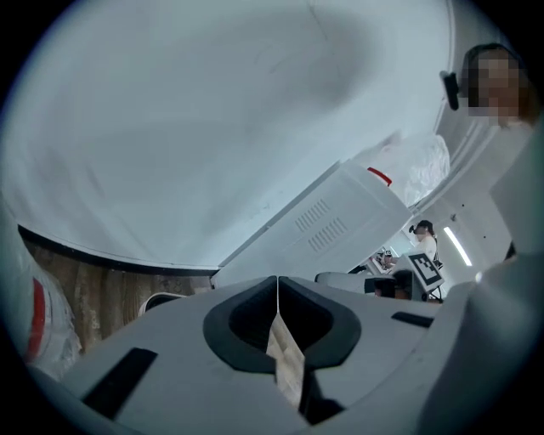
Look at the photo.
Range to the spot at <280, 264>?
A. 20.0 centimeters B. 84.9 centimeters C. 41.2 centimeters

C

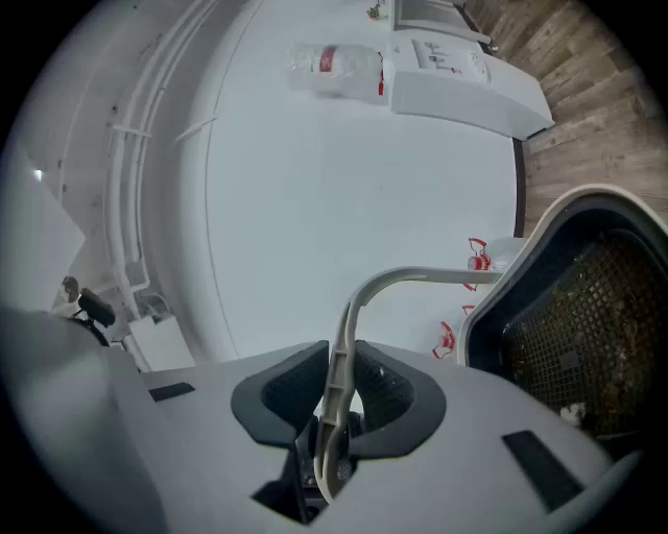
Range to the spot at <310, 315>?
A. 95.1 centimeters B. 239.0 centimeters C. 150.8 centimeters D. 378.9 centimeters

A

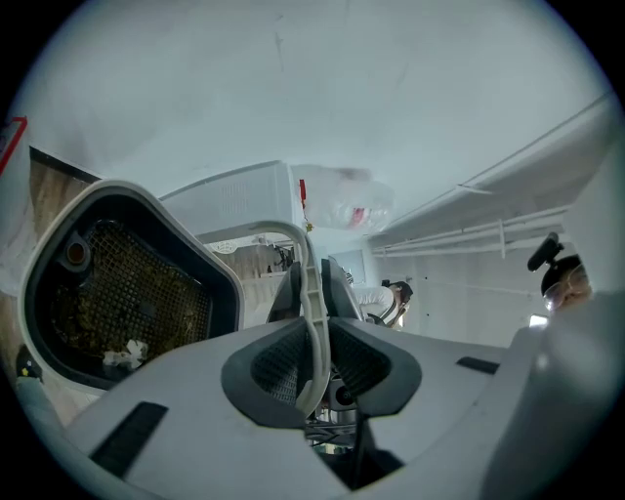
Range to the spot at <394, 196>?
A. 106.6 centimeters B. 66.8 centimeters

B

